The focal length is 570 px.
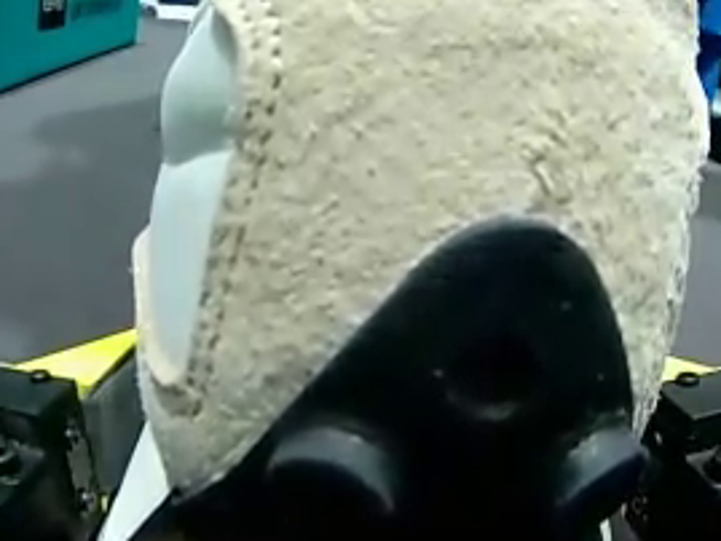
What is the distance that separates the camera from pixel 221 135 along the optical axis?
56 millimetres

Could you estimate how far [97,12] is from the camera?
0.505m

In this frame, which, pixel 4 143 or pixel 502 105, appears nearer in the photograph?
pixel 502 105

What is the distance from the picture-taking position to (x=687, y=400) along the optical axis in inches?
3.00

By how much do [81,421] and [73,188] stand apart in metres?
0.180

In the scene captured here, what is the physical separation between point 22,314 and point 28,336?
0.011 metres

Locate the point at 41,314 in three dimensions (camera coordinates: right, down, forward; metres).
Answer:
(-0.094, 0.018, 0.151)

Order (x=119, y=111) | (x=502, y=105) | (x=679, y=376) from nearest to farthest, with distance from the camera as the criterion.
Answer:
(x=502, y=105) < (x=679, y=376) < (x=119, y=111)

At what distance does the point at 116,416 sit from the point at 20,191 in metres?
0.175

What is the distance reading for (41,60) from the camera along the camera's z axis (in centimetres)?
40.7

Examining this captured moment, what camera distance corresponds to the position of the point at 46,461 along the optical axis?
69 millimetres

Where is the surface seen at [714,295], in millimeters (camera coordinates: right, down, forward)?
(148, 19, 209)

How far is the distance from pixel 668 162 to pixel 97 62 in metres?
0.577

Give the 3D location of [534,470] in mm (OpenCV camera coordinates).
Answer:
(17, 22, 55)

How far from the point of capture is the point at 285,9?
0.053 m

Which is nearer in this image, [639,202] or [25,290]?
[639,202]

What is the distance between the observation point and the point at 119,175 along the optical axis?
25.6 cm

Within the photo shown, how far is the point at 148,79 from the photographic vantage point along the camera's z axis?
1.530 ft

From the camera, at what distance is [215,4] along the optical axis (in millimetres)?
56

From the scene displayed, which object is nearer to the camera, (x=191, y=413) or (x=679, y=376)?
(x=191, y=413)

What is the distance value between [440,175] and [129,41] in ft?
2.291

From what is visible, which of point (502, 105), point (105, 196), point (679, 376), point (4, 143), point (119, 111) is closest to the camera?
point (502, 105)
